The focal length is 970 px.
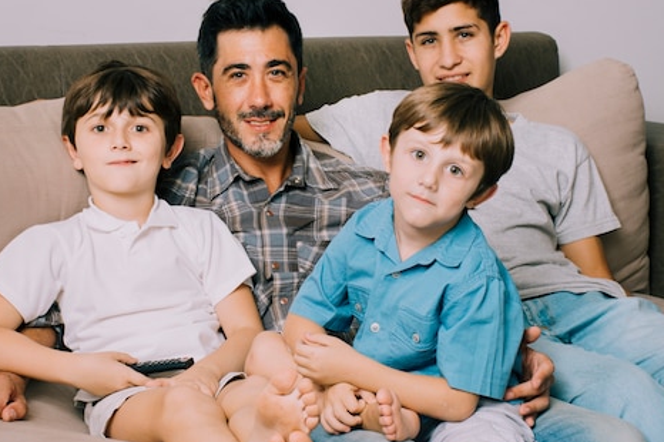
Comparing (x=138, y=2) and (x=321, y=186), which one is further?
(x=138, y=2)

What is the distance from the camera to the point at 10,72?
69.7 inches

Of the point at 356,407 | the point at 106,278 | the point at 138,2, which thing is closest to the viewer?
the point at 356,407

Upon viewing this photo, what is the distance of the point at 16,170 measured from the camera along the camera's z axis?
62.0 inches

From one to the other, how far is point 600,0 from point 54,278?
6.38 ft

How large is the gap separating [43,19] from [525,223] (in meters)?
1.10

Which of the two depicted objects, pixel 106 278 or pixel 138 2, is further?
pixel 138 2

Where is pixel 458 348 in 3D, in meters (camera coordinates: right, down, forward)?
(0.16, 0.17, 1.26)

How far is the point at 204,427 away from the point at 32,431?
25cm

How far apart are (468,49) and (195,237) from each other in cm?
72

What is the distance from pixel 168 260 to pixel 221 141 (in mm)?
326

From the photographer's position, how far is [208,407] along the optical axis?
1267 mm

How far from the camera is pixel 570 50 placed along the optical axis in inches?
111

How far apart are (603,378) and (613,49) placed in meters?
1.69

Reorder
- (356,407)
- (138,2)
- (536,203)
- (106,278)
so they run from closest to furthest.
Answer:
(356,407) < (106,278) < (536,203) < (138,2)

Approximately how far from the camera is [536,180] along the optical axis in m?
1.85

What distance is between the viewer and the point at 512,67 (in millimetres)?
2356

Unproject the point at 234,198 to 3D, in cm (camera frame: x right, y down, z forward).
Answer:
(-17, -4, 174)

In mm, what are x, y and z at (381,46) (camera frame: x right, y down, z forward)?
(110, -389, 2177)

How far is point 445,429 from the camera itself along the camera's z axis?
129cm

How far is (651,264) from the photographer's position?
2.15m

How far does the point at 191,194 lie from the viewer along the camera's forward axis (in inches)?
67.9

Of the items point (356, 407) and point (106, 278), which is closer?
point (356, 407)
